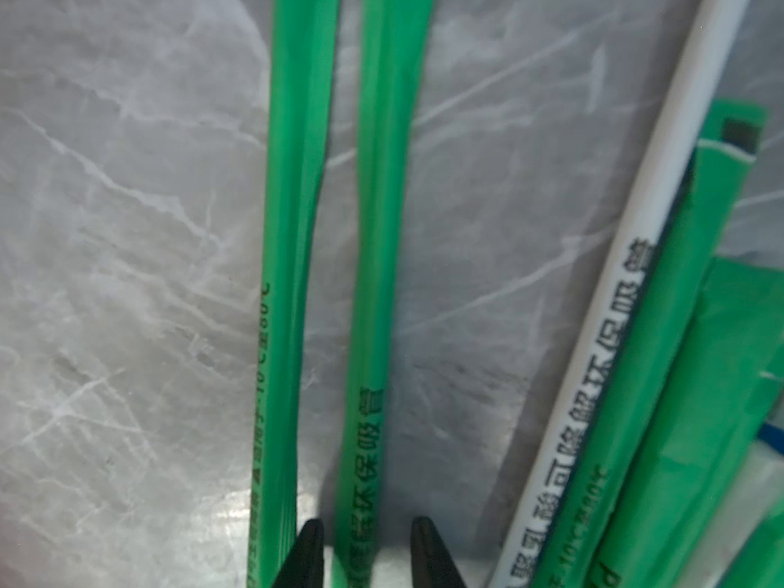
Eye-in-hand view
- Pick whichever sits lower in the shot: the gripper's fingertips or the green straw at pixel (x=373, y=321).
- the gripper's fingertips
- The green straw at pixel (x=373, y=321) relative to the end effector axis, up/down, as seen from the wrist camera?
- 2.0 in up
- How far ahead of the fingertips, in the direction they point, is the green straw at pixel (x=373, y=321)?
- 0.5 in
